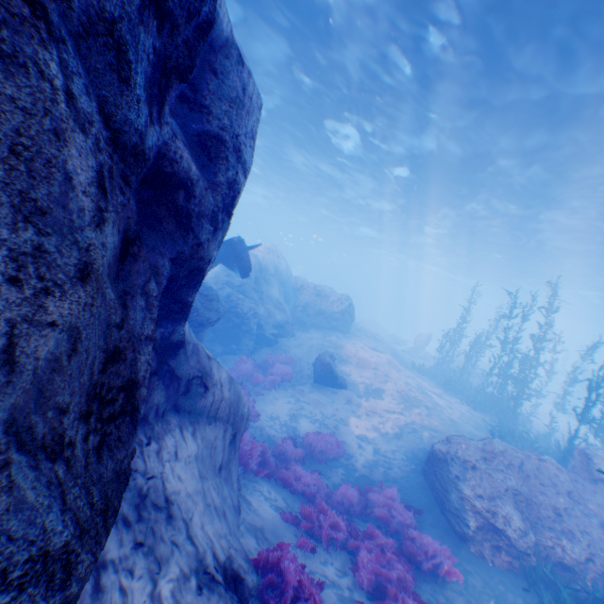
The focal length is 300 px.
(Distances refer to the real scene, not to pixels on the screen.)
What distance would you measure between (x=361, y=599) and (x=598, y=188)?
19.7 metres

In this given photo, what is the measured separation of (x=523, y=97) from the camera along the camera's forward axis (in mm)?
11297

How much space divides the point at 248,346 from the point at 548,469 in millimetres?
13289

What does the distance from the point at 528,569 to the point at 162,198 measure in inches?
438

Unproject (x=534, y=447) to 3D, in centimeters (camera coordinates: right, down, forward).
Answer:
(917, 575, 1191)

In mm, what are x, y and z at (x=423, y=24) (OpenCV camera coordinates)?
(3987, -9138, 9930)

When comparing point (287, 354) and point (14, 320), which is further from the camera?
point (287, 354)

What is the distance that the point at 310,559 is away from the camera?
599 centimetres

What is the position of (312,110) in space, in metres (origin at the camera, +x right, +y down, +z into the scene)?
(0.62, -10.93, 17.27)

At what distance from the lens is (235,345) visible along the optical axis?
16.8m

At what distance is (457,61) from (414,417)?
13928 mm

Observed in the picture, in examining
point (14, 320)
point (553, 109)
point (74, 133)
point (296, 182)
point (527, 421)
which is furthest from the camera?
point (296, 182)

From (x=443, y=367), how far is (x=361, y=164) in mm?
16387

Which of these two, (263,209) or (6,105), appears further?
(263,209)

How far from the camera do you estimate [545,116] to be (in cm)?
1178

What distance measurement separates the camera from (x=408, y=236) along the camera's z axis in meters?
35.9

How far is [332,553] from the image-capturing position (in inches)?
254

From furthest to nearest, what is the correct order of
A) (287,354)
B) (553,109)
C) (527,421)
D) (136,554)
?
(527,421) → (287,354) → (553,109) → (136,554)

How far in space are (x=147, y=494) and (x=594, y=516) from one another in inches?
446

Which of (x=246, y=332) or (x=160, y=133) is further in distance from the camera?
(x=246, y=332)

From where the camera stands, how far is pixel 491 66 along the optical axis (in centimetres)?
1053

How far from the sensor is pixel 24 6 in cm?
129

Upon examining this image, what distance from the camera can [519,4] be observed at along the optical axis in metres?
8.38
